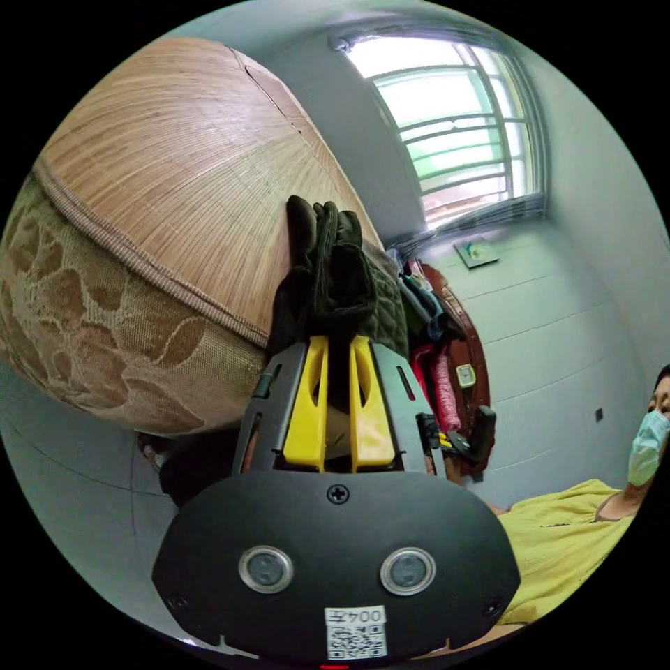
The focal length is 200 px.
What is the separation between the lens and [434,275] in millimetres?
3020

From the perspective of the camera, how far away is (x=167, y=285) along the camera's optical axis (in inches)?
5.56

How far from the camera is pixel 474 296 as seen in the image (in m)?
2.610

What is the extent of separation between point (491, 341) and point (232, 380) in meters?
3.017

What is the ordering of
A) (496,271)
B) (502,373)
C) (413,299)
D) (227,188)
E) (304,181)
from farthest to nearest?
(496,271)
(502,373)
(413,299)
(304,181)
(227,188)

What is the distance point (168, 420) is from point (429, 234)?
163.99 inches

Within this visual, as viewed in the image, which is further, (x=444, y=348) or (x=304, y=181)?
(x=444, y=348)

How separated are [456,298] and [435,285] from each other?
1.315 feet

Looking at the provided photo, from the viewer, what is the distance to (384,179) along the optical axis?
239.7cm

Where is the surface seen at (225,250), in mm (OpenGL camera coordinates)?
(-146, 120, -219)

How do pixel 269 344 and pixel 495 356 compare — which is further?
pixel 495 356

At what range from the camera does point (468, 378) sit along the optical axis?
6.648 ft

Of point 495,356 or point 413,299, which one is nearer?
point 413,299

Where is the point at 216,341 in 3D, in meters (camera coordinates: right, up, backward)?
(-0.131, 0.001, -0.192)

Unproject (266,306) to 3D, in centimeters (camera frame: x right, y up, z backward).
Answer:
(-10.1, 5.2, -26.7)

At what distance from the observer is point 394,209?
2.807 m

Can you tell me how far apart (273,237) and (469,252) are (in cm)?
386.3

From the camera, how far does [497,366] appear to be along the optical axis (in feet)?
6.739

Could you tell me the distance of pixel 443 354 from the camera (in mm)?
1808

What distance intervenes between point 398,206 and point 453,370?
273.3 centimetres

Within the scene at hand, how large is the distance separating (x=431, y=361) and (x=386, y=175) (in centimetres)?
280.8

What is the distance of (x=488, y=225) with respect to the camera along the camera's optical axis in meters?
2.766

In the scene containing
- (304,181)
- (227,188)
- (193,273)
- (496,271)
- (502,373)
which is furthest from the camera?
(496,271)
